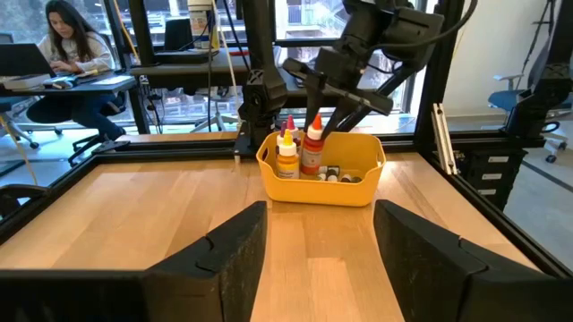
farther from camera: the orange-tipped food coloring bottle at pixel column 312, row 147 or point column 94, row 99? point column 94, row 99
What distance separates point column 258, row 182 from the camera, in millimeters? 554 mm
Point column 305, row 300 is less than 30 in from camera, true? yes
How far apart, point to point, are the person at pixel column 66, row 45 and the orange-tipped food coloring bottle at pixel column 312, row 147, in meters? 2.524 m
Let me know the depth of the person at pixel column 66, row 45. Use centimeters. 213.7 cm
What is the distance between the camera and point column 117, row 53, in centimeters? 254.7 cm
